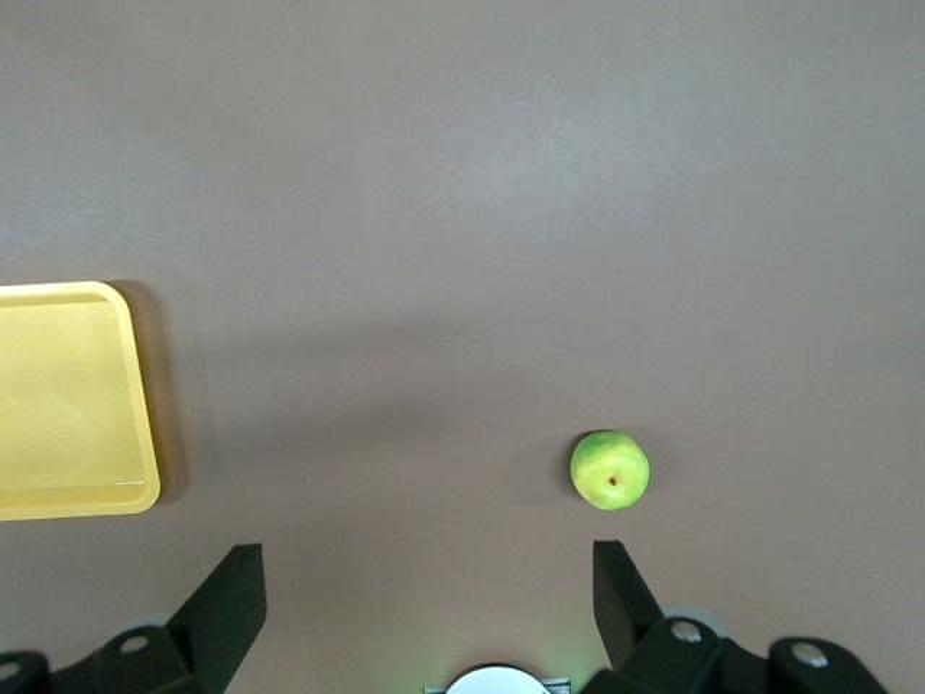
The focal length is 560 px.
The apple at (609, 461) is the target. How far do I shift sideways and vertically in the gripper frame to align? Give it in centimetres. Go 16.3 centimetres to the right and 10.5 centimetres down.
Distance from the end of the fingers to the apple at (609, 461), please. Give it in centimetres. That's about 44.8 centimetres.
